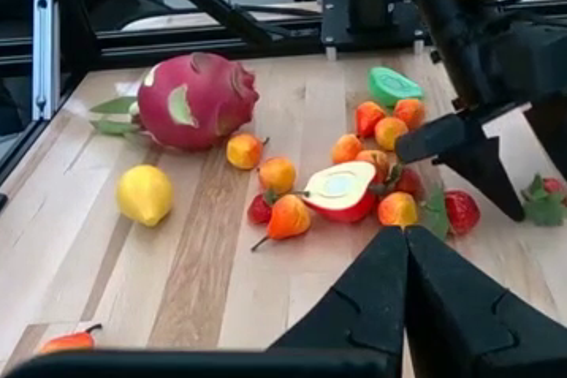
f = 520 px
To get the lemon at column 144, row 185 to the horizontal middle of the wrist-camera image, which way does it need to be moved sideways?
right
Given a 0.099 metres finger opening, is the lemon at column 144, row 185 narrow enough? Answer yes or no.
yes
